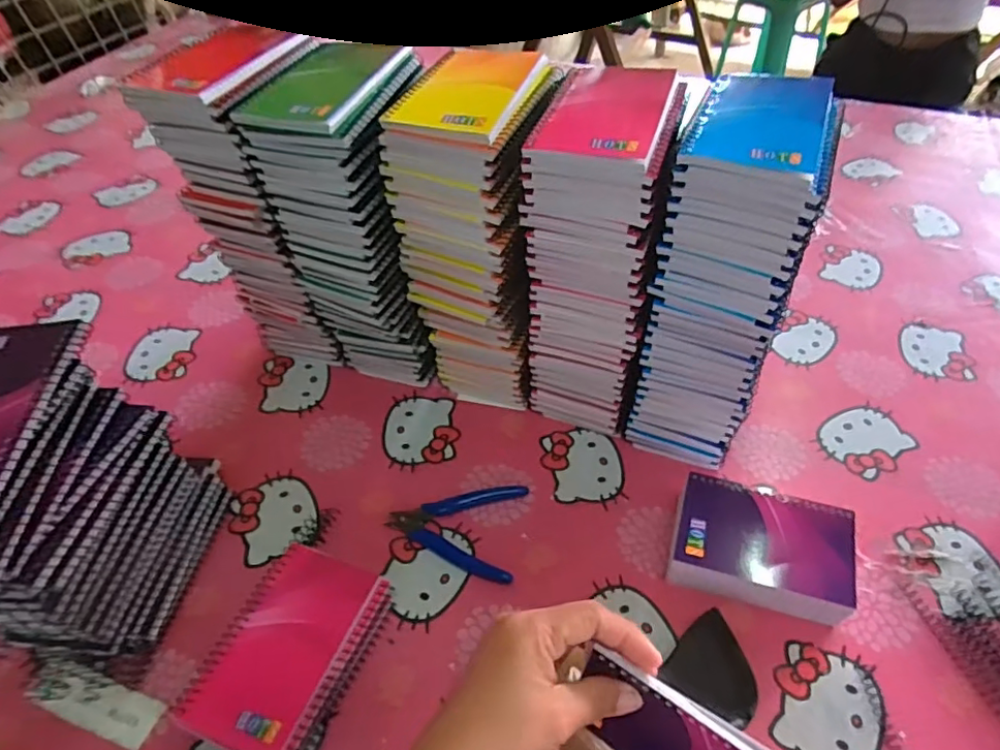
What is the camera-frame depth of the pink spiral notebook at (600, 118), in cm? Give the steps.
Edges: (524, 156), (676, 72)
True size across the view ≈ 12.2 cm
Size in the image = sqrt((676 - 524)^2 + (156 - 72)^2) = 174 px
Focal length ≈ 590 px
Distance from the camera = focal length * true size / size in the image = 590 * 12.2 / 174 = 41.4 cm
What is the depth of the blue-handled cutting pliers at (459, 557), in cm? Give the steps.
Edges: (388, 525), (528, 490)
True size across the view ≈ 12.4 cm
Size in the image = sqrt((528 - 388)^2 + (525 - 490)^2) = 144 px
Distance from the camera = focal length * true size / size in the image = 590 * 12.4 / 144 = 50.8 cm
